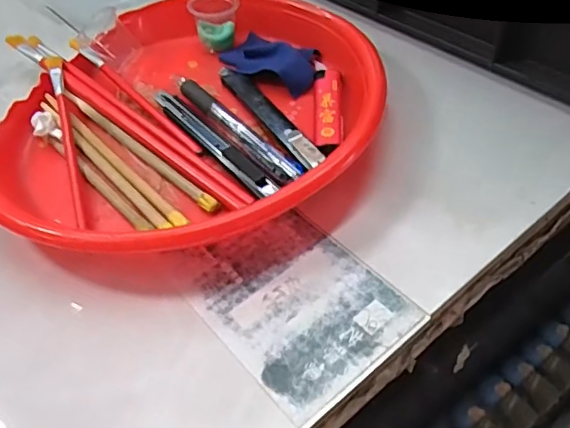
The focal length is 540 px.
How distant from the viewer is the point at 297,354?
0.818 ft

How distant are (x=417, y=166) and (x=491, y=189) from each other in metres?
0.045

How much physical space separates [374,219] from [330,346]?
8.2 centimetres

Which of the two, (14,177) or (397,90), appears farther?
(397,90)

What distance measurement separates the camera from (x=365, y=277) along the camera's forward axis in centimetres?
27.5

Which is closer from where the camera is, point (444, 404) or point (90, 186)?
point (90, 186)

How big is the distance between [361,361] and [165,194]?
15.0 cm

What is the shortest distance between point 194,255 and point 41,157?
0.458ft

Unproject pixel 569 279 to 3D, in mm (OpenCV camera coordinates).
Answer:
(270, 62, 516)

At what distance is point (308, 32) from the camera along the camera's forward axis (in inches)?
15.58

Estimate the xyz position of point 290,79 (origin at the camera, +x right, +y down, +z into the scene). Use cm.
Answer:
(0.4, -9.1, 37.0)

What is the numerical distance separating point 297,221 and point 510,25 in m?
0.192

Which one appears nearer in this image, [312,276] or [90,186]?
[312,276]

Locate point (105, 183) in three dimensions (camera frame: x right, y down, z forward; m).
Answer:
(-0.108, -0.018, 0.327)

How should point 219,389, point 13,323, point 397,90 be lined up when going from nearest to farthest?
point 219,389, point 13,323, point 397,90

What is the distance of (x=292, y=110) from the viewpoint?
0.367 metres

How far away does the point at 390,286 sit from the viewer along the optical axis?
0.886 ft

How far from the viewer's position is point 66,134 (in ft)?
1.141

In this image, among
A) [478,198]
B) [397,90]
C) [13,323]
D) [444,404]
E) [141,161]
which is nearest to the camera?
[13,323]

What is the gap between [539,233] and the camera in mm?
295

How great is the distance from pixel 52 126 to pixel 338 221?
19.9cm

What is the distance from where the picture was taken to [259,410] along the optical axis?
23.3cm

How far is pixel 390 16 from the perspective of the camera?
422 millimetres
